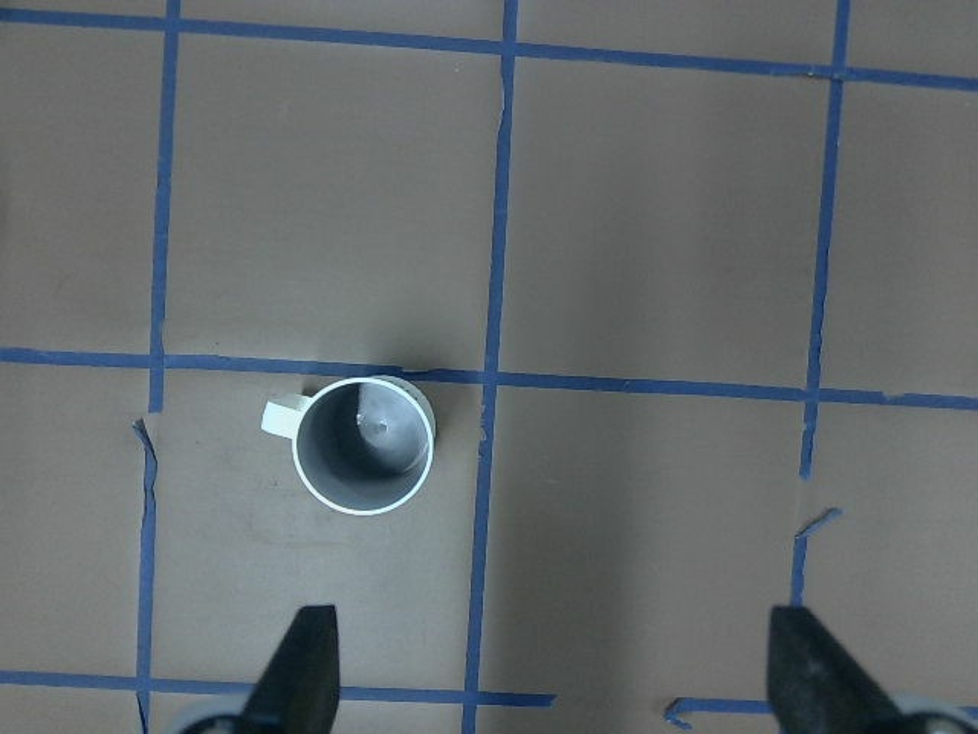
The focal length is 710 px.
- The cup sideways from the fingers: how far? Reply in plain English.
- Close to 0.108 meters to the left.
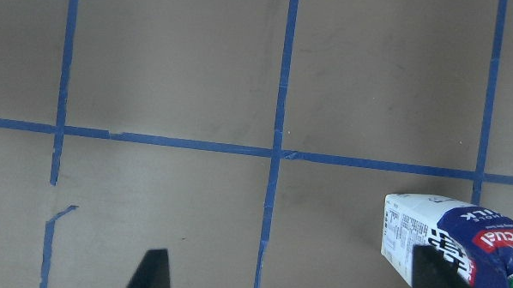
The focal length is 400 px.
- The milk located at (455, 244) sideways from the fingers: how far? Reply in plain English.
- Close to 0.147 meters to the right.
